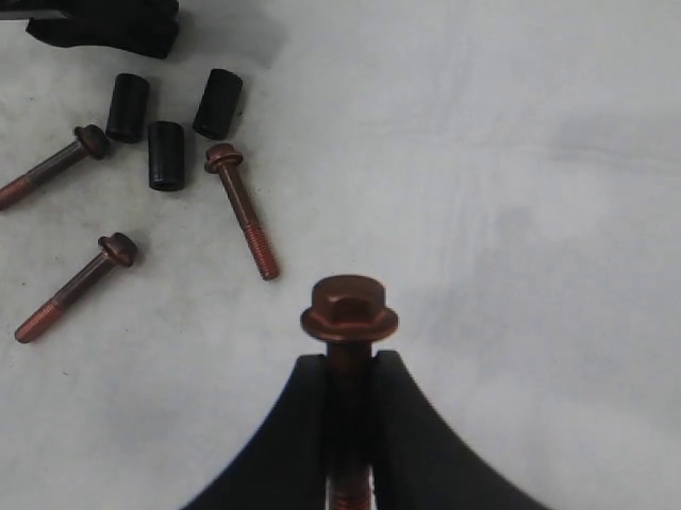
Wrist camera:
Guess how far the surface at (x=67, y=61) is from the lens. Use metres. Answer in a sentence.
The surface at (x=67, y=61) sits about 0.299m away.

From the camera, how far is the surface at (x=38, y=425)? Use metres. Tell me briefly.
Estimated at 0.257m.

What is the distance between the camera and the surface at (x=441, y=404)? Use metres. Tell me briefly.
Approximately 0.237m.

Figure out whether the surface at (x=553, y=183) or the surface at (x=59, y=146) is nearer the camera. Answer in a sentence.
The surface at (x=553, y=183) is closer.

What's the camera's distance to the surface at (x=339, y=429)? Use metres. Tell me briefly.
About 0.104m.

how far away is the surface at (x=348, y=422) from the camera in this shot
Use metres. Answer in a sentence.
The camera is 0.103m from the surface at (x=348, y=422).

